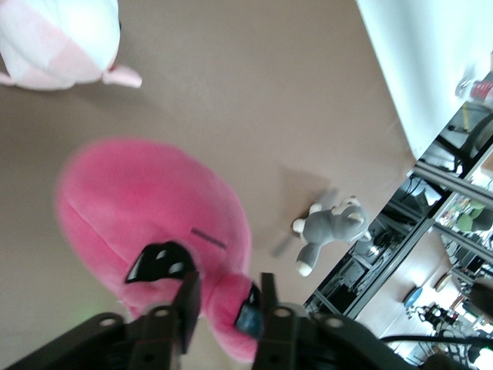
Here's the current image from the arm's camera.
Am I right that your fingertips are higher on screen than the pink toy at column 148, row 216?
no

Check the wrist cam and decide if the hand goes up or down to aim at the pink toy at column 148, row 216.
up

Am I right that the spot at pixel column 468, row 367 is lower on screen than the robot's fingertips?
yes

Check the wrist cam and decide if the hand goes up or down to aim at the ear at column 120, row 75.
up

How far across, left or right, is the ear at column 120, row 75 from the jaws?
left: 5.2 in

